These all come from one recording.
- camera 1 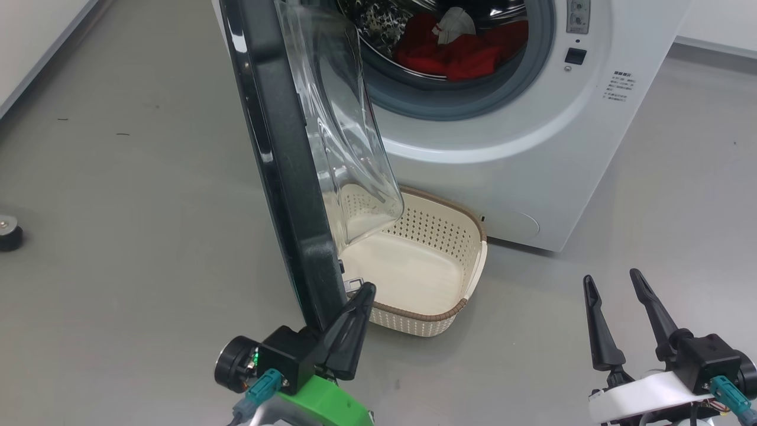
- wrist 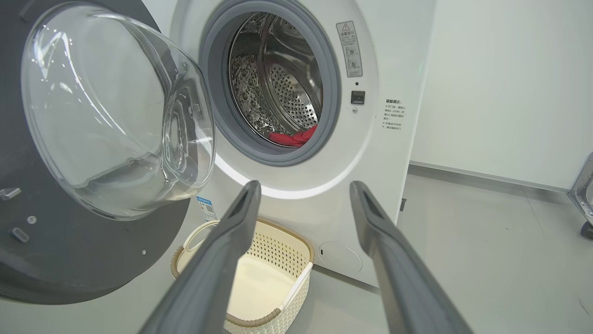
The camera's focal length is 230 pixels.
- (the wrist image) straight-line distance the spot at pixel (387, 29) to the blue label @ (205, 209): 63 centimetres.
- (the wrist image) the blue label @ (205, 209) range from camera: 70 centimetres.
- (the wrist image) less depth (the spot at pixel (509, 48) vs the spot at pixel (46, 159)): The spot at pixel (46, 159).
